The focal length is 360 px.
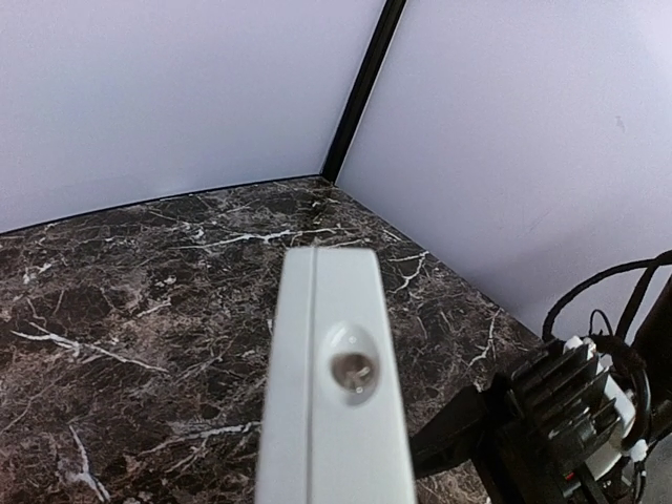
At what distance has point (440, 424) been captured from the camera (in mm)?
148

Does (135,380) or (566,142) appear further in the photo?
(566,142)

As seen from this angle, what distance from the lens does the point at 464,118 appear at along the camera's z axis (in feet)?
2.080

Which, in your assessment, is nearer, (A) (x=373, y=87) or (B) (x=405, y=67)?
(B) (x=405, y=67)

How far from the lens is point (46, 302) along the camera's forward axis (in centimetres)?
29.7

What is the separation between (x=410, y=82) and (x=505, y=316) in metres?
0.504

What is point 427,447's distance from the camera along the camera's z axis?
3.06 inches

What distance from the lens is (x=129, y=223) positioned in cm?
44.9

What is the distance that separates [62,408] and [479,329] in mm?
543

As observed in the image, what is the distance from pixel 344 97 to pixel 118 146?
19.49 inches

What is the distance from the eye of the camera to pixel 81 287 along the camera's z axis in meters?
0.333

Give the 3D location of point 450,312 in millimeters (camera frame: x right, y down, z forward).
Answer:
(191, 91, 529)

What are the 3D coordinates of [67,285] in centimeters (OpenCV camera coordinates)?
(-28.7, 3.5, 32.7)

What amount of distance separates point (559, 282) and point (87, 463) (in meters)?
0.737

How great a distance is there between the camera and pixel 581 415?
6.9 centimetres

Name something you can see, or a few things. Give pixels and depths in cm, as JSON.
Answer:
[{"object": "remote", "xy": [331, 399], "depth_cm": 4.5}]

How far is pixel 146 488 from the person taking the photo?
208mm
